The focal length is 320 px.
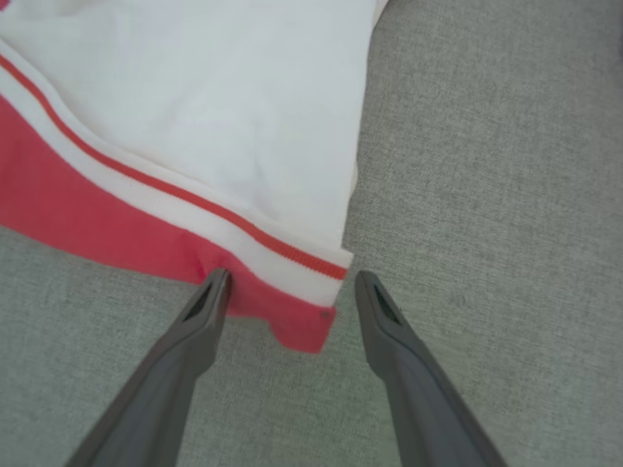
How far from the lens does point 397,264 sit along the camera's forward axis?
13.6cm

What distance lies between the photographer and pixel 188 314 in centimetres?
8.5

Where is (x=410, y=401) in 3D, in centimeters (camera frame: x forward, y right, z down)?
(6.9, 2.2, 3.7)

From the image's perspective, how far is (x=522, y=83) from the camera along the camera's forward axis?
15.4 centimetres

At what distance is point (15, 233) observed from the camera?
131mm

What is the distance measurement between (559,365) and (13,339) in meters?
0.234

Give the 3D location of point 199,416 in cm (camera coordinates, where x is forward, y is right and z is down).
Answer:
(12.2, -4.6, 7.4)

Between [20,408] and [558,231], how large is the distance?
24.3 centimetres

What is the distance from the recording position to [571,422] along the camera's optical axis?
0.438 ft

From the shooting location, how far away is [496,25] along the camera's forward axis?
0.159m

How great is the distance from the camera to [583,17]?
0.541 ft

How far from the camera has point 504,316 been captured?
137 mm

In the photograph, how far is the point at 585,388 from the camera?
0.446 feet

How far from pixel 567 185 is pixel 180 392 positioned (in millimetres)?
176

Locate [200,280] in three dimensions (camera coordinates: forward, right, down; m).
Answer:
(0.126, -0.045, 0.019)

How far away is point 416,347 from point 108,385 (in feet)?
0.407

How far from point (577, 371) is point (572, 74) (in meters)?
0.137

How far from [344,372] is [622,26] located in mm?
219
